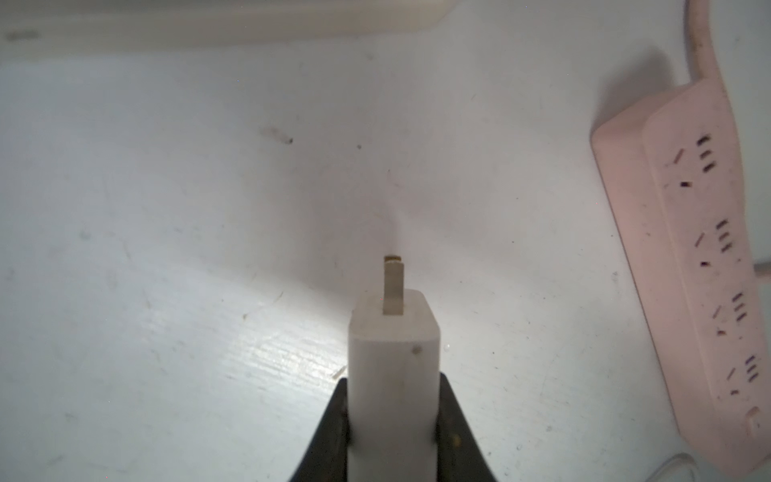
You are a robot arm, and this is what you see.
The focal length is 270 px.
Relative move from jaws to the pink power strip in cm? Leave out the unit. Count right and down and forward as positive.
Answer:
(12.7, -6.3, 6.1)
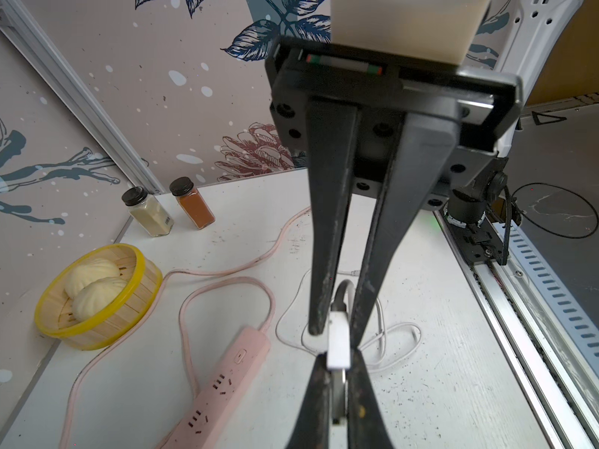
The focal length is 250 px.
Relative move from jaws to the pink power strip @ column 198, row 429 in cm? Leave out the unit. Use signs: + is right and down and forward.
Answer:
(-16.3, 26.3, 10.3)
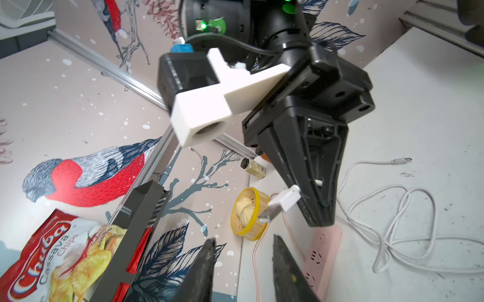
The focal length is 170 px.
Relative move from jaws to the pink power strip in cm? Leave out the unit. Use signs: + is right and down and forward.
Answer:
(16.1, 25.8, 14.9)
